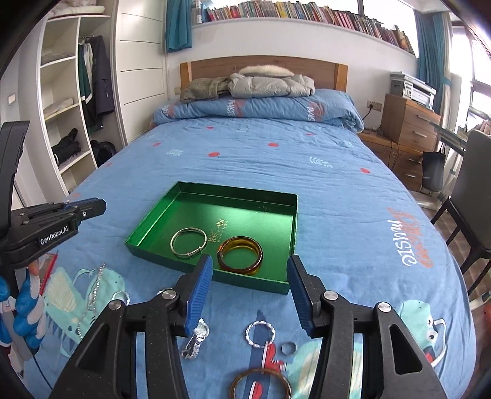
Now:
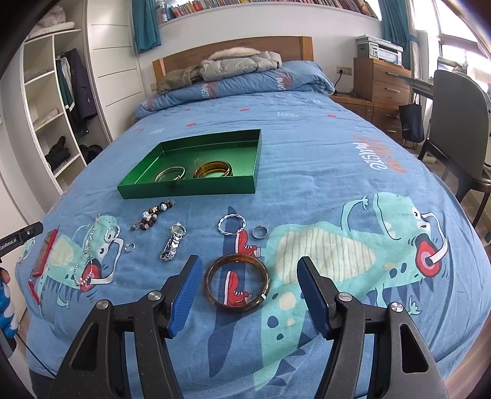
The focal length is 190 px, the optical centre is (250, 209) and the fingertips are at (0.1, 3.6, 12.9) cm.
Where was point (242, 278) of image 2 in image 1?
[266, 389]
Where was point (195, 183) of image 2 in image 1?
[222, 274]
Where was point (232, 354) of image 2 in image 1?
out of view
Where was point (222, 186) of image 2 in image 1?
[252, 284]
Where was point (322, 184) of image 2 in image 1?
[354, 287]
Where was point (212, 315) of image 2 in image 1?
out of view
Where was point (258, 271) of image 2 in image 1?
[282, 384]
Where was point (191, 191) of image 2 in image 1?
[214, 277]
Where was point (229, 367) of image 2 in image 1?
out of view
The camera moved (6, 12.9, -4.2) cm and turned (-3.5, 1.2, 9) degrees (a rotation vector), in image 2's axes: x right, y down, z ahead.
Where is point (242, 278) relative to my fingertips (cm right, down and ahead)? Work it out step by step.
Same point in image 1: (266, 389)
Lens distortion: too large to triangulate
Estimated depth: about 20.9 cm
Right of the camera: about -0.8 cm
Down from the camera: about 8.0 cm
From the fingertips = (right, down, depth) - fingertips = (-0.8, 8.0, 20.9) - (0.1, 3.6, 12.9) = (-0.9, 4.4, 8.0) cm
Between the fingers? no
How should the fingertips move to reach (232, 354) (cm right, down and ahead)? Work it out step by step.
Same point in image 1: out of view, so can't triangulate
Estimated depth: about 14.7 cm
Right of the camera: about -1.8 cm
Down from the camera: about 14.4 cm
From the fingertips = (right, down, depth) - fingertips = (-1.8, 14.4, 14.7) - (0.1, 3.6, 12.9) = (-1.9, 10.8, 1.8) cm
Between the fingers? no
